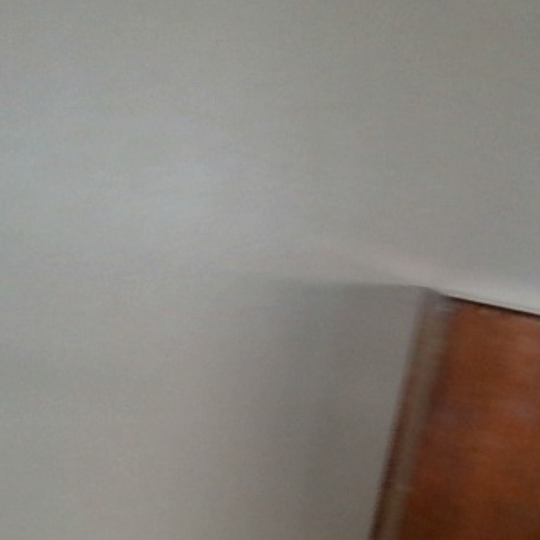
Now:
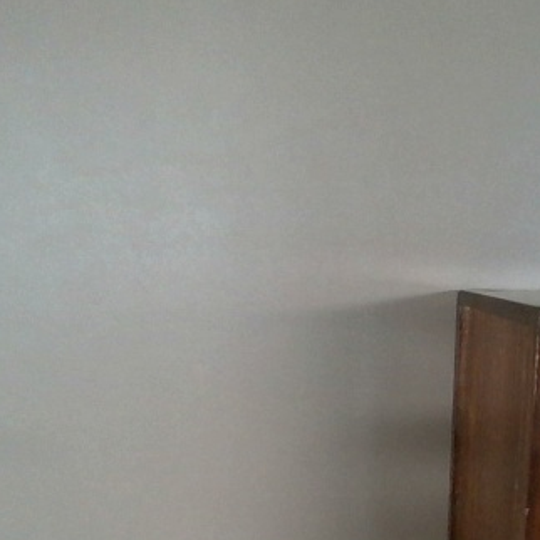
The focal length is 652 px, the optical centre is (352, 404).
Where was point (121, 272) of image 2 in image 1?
[117, 210]
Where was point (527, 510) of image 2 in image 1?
[405, 488]
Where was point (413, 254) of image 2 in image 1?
[389, 244]
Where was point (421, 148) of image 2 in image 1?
[415, 146]
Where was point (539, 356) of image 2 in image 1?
[439, 343]
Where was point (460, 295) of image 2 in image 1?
[422, 291]
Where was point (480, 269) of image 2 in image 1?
[451, 271]
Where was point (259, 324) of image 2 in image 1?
[233, 283]
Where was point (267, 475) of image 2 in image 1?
[215, 426]
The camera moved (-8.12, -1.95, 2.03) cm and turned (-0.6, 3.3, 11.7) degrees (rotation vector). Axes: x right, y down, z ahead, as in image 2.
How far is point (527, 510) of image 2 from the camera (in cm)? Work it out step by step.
Match in image 1: (405, 488)
Lens distortion: small
With the camera's turn undone = (405, 488) rotated by (0.6, -3.3, -11.7) degrees = (383, 472)
Parallax in x = 383 - 527 = -144 px
Pixels from centre = 383 - 352 = 31 px
Depth = (focal length * move right - pixels from centre * move ahead) / parallax = (652 * (-8.12) - 31 * 2.03) / (-144) = (-5294.24 - 62.93) / (-144) = -5357.17 / (-144) = 37.2 cm
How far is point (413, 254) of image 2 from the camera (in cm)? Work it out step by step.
Match in image 1: (389, 244)
Lens distortion: small
With the camera's turn undone = (389, 244) rotated by (0.6, -3.3, -11.7) degrees = (318, 236)
Parallax in x = 318 - 413 = -95 px
Pixels from centre = 318 - 352 = -34 px
Depth = (focal length * move right - pixels from centre * move ahead) / parallax = (652 * (-8.12) - (-34) * 2.03) / (-95) = (-5294.24 - (-69.02)) / (-95) = -5225.22 / (-95) = 55.0 cm
